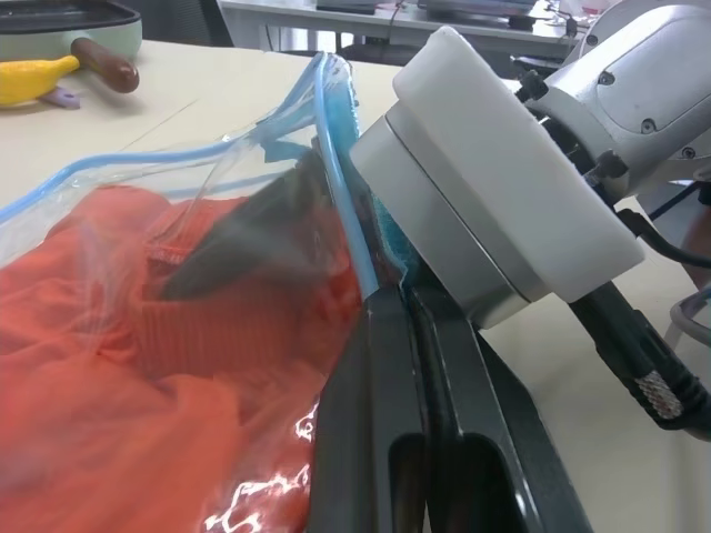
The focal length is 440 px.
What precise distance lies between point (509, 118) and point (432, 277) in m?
0.033

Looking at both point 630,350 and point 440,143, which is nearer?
point 440,143

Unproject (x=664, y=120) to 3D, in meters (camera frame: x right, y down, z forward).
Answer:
(0.087, -0.042, 0.121)

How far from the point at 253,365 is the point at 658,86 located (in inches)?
5.68

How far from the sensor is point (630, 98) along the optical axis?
0.122 meters

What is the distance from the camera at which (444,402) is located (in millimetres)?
60

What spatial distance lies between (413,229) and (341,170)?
24mm

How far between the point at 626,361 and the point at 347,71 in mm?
109

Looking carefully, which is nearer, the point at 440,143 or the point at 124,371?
the point at 440,143

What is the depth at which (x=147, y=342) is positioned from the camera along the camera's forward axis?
0.141 meters

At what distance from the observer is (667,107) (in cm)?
12.1

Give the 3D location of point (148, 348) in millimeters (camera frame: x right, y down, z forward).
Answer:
(-66, 26, 140)

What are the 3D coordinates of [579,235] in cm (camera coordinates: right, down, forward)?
(3.6, -0.5, 7.0)

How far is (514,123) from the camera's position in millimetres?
70

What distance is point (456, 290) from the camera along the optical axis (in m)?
0.084

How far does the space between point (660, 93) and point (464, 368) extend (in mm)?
111

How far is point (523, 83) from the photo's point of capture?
0.130 m

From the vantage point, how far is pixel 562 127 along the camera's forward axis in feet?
0.416

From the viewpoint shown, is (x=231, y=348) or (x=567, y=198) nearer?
(x=567, y=198)

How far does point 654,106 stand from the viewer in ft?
0.397

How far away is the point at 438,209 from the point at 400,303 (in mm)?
20
